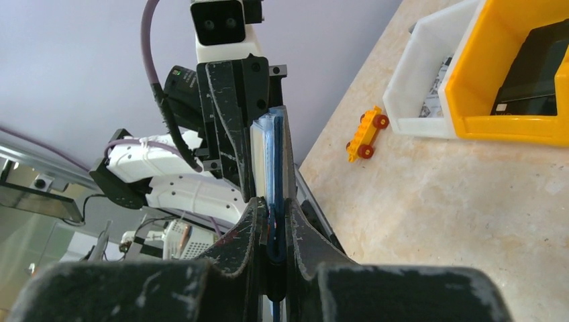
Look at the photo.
whether the spot at pixel (378, 125) is farther from the viewer than the spot at pixel (169, 89) Yes
What's the distance to the spot at pixel (134, 123) from the camera position? I need it in cm. 75.4
How long would a straight line from the spot at pixel (169, 89) to the spot at pixel (323, 275) be? I need it in cm. 32.3
How far from the camera would you say the spot at pixel (519, 104) is? I need it in cm. 33.5
depth from camera for the spot at pixel (343, 60)
I need it in cm. 79.0
